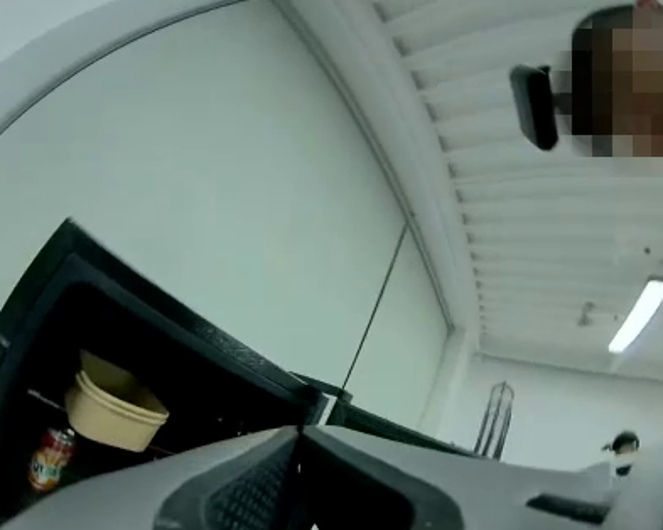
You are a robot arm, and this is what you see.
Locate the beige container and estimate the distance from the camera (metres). column 113, row 409, 0.2 metres
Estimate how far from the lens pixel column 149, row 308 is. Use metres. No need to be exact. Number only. 0.2
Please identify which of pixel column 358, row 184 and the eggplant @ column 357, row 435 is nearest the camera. no eggplant in view
